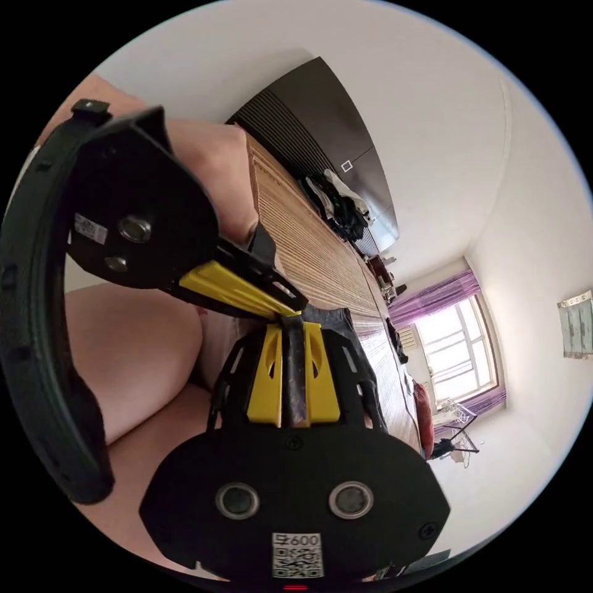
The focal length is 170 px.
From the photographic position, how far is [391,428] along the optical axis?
519 millimetres

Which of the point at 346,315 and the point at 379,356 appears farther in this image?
the point at 379,356

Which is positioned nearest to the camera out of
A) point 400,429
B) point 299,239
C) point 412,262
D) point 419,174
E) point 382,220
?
point 299,239

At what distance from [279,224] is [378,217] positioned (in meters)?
1.648

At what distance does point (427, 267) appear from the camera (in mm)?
3172

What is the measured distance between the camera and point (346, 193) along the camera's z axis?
83.6cm

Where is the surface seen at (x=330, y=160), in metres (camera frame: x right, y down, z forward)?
(0.245, -0.954, 0.923)

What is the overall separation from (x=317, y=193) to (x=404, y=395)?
1.421m

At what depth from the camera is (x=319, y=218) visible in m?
0.826

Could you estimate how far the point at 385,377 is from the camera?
684mm

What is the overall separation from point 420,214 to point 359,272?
150.0 centimetres

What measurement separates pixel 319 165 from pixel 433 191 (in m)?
1.418

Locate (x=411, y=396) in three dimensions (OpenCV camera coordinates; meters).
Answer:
(0.997, 0.778, 1.155)

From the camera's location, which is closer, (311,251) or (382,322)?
(311,251)

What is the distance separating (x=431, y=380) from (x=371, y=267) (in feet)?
11.138

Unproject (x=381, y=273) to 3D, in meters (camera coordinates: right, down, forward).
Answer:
(1.310, -0.453, 2.393)

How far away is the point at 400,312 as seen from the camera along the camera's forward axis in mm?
3816

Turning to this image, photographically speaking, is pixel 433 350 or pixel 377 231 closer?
pixel 377 231

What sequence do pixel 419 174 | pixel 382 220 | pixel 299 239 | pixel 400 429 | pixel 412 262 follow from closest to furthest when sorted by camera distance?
pixel 299 239
pixel 400 429
pixel 419 174
pixel 382 220
pixel 412 262

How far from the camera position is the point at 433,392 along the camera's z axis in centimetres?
309.3

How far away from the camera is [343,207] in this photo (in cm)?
81.7

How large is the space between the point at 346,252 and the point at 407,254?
7.369 feet

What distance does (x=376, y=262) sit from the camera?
2406mm
